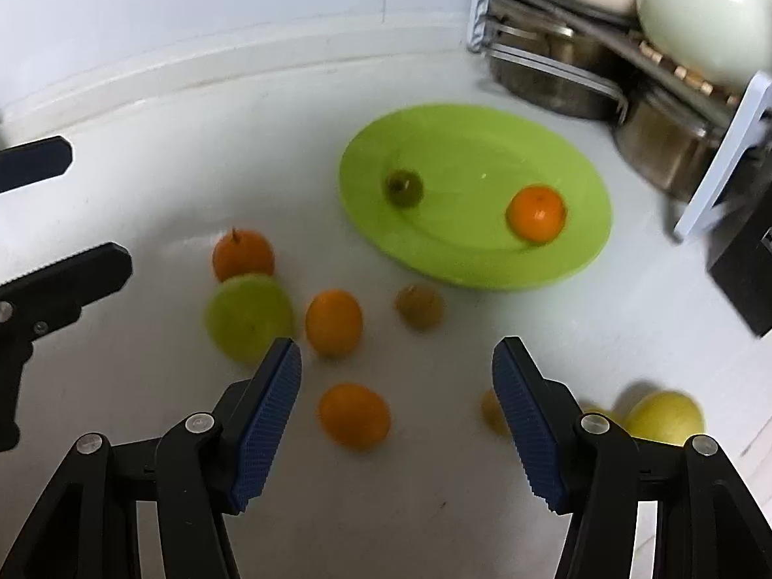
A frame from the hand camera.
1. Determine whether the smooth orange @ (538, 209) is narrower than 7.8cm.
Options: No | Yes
Yes
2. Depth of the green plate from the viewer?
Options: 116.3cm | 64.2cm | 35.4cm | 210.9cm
35.4cm
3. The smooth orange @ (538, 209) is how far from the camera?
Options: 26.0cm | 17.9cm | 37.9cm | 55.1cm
26.0cm
